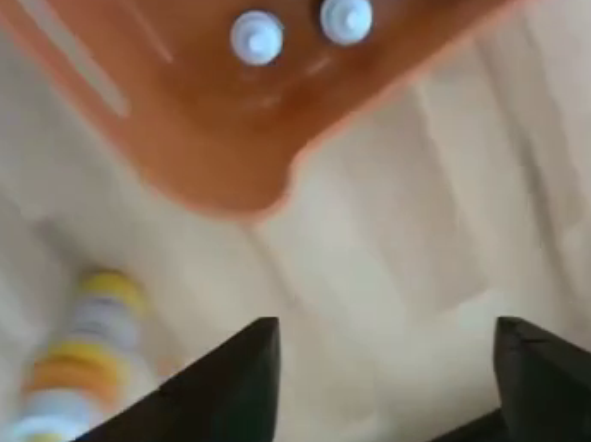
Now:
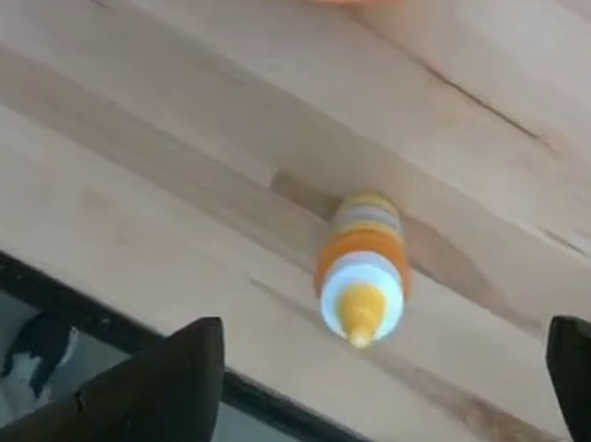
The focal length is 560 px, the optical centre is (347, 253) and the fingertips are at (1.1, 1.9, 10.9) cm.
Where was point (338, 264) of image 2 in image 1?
[45, 398]
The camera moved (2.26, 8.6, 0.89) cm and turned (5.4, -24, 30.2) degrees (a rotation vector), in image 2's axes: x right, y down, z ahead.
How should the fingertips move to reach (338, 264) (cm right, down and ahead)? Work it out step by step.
Match in image 1: (45, 398)
Lens distortion: small
Corrected for the turn = (45, 398) rotated by (-5.4, 24, -30.2) degrees = (406, 506)
Parallax in y = 506 - 264 = 242 px
Pixels from centre = 506 - 253 = 253 px
Depth = (focal length * move down - pixels from centre * move ahead) / parallax = (560 * 8.6 - 253 * 0.89) / 242 = (4816 - 225.17) / 242 = 4590.83 / 242 = 19.0 cm
Right of the camera = (x - centre x) * depth / focal length = (338 - 347) * 19.0 / 560 = -0.3 cm
Down from the camera = (y - centre y) * depth / focal length = (264 - 253) * 19.0 / 560 = 0.4 cm
Offset = (right, down, depth) - fingertips = (-0.3, 0.4, 19.0) - (1.1, 1.9, 10.9) = (-1.4, -1.5, 8.1) cm
Would the fingertips close on that exact spot? no
